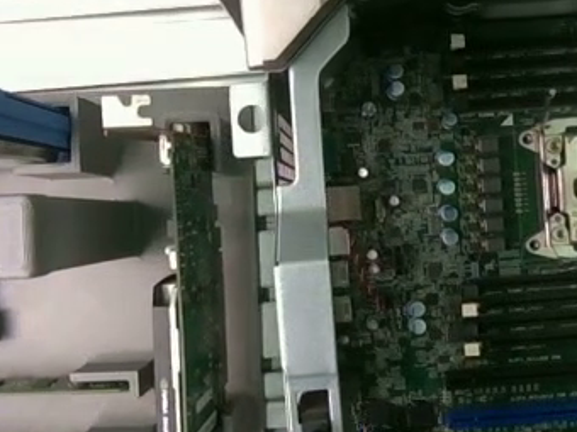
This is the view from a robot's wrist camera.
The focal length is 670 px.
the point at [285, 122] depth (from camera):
22 centimeters
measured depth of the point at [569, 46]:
34 centimeters
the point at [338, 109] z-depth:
35 centimeters
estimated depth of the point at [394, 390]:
35 centimeters
